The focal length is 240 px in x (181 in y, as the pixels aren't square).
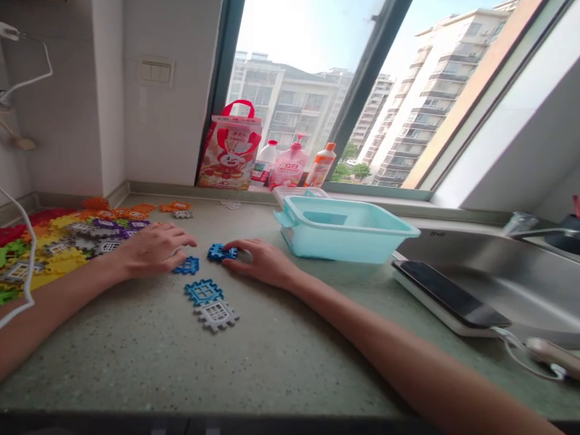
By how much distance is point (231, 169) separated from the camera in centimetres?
71.1

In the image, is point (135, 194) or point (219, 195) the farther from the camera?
point (219, 195)

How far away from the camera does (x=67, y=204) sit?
0.474 m

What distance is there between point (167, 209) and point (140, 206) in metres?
0.076

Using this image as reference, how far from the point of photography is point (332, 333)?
1.331ft

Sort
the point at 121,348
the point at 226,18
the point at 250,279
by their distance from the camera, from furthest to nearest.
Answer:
the point at 226,18 > the point at 250,279 > the point at 121,348

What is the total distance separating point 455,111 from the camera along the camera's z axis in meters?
1.072

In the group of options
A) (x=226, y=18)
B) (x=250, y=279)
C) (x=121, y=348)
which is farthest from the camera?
(x=226, y=18)

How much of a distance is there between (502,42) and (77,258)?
1.407m

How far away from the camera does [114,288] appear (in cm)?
33.8

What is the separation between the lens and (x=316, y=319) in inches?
16.45

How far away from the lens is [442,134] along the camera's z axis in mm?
1148

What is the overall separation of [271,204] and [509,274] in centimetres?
75.9

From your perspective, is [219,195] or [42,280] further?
[219,195]

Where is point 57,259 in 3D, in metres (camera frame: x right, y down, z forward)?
(-0.364, 0.096, 0.317)

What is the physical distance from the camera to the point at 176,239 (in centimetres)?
38.9

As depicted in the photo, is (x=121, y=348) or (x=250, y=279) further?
(x=250, y=279)

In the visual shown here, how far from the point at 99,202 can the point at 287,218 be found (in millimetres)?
450

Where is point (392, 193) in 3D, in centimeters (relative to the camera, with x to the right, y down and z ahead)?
(39.5, -14.3, 116.9)

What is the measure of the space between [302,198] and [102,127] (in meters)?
0.508

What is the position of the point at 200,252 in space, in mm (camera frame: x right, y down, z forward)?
(-174, 92, 475)

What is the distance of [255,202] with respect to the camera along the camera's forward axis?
80.5 centimetres

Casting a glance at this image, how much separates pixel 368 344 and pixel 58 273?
1.453ft
